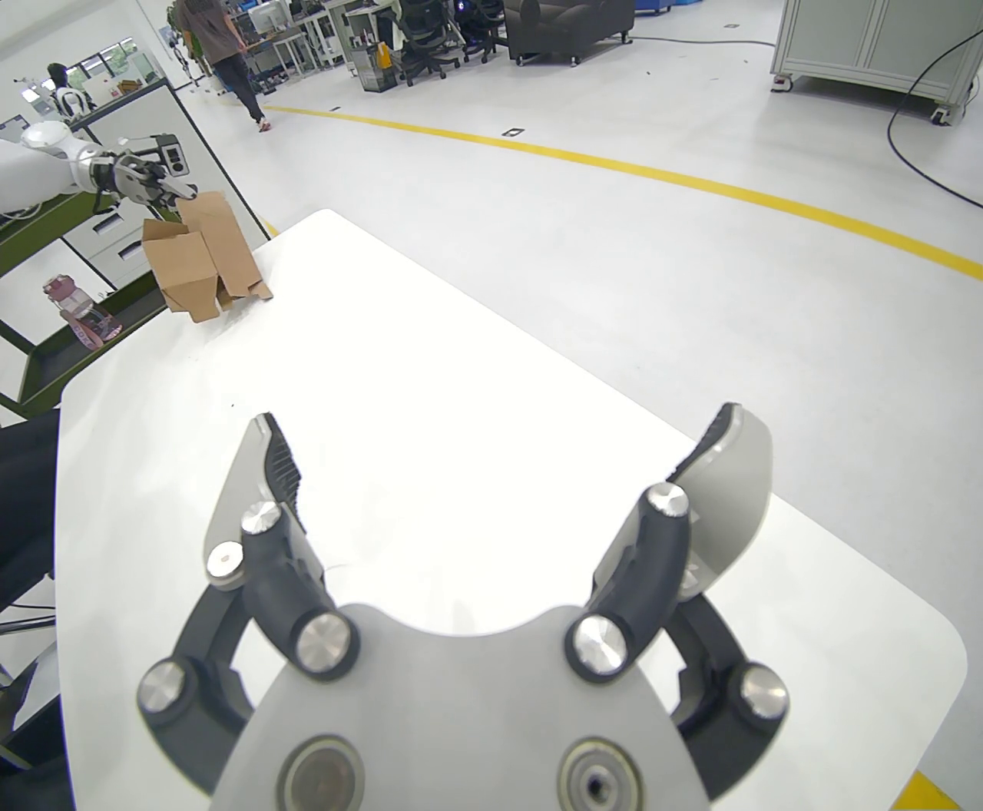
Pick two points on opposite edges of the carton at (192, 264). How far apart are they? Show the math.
Physical size ~ 14.0 cm
Endpoints: (156, 282), (244, 239)
Apparent size = sqrt((244 - 156)**2 + (282 - 239)**2) = 98 px
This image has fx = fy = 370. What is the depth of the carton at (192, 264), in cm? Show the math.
Depth = focal length * physical size / apparent size = 370 * 14.0 / 98 = 52.9 cm
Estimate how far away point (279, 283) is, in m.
0.602
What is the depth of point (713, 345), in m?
1.095
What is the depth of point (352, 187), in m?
2.215
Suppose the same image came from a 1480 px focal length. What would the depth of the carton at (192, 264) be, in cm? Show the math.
Depth = focal length * physical size / apparent size = 1480 * 14.0 / 98 = 211.4 cm
